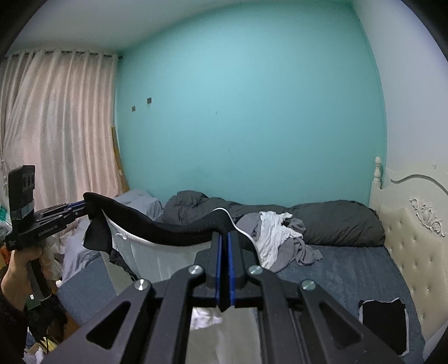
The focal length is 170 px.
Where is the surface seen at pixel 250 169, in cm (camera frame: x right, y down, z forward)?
(22.3, -18.7, 140.9)

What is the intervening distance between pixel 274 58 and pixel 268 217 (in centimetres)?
123.6

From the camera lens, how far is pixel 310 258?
87.9cm

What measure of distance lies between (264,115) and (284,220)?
0.802m

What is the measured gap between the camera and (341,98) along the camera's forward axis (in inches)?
37.06

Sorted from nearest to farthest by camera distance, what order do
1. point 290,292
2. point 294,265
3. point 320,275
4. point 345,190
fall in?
point 290,292 < point 320,275 < point 294,265 < point 345,190

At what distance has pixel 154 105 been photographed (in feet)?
5.086

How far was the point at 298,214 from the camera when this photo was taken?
1.150m

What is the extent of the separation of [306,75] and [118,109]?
2150 millimetres

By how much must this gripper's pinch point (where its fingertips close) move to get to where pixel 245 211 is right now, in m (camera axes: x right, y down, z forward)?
(0.164, 0.107, 1.174)

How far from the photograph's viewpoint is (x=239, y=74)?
3.853ft

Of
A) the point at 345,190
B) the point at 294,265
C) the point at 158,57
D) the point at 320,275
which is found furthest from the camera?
the point at 158,57

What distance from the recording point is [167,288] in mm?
62

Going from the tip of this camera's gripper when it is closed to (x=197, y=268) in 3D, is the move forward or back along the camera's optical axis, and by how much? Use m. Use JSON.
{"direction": "back", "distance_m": 0.053}

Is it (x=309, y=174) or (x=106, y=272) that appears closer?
(x=106, y=272)

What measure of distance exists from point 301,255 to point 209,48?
1811 millimetres

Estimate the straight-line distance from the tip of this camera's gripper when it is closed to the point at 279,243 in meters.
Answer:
0.966

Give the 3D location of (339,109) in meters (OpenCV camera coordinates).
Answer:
(0.883, -0.631, 0.977)

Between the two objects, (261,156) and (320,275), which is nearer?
(320,275)

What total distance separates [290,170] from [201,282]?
1353mm

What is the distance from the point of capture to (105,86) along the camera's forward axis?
4.662 feet

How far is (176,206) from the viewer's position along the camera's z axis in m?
1.355

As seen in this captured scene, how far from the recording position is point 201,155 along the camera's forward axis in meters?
1.532

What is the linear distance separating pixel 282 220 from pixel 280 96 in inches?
36.45

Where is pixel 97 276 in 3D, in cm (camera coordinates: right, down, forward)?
(-81.1, 54.2, 78.2)

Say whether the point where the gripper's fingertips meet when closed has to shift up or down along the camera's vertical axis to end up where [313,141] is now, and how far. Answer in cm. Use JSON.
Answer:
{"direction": "up", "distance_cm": 42.6}

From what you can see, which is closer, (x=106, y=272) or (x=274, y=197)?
(x=106, y=272)
